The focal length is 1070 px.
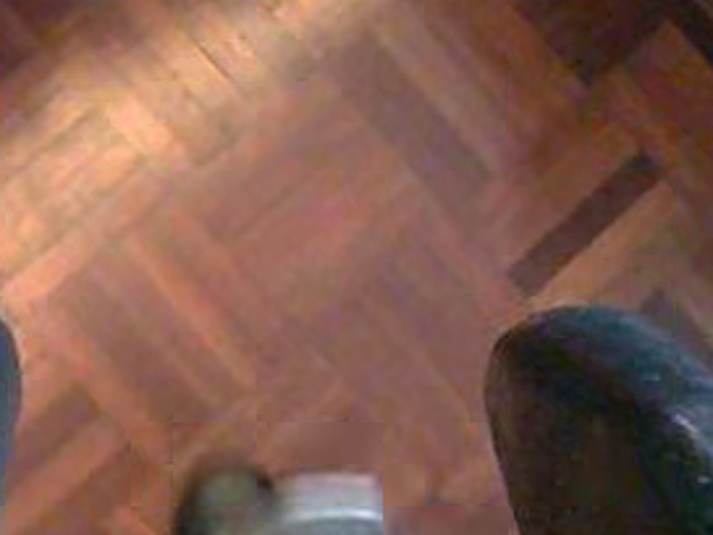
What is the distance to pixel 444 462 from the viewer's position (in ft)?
2.207

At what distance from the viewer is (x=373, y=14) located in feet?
2.285

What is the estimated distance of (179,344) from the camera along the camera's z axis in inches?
25.53

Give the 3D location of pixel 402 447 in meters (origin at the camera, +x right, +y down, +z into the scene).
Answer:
(0.026, 0.111, 0.668)

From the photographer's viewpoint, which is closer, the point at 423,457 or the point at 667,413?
the point at 667,413

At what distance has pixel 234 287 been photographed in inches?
25.94

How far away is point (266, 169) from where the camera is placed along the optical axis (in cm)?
67.1

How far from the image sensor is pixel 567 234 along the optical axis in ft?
2.312

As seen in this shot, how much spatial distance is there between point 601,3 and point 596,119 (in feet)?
0.252

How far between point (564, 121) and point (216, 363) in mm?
273

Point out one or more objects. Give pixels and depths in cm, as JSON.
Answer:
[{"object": "parquet floor", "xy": [255, 59], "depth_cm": 67.8}]

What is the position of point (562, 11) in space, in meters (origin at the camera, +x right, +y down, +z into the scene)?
(0.129, -0.165, 0.722)

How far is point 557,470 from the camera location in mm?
93

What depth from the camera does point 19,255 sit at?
636 millimetres

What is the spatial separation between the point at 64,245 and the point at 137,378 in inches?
3.74

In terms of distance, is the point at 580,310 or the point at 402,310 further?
the point at 402,310

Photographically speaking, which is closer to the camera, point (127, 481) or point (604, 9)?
point (127, 481)

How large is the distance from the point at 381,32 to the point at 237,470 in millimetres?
293
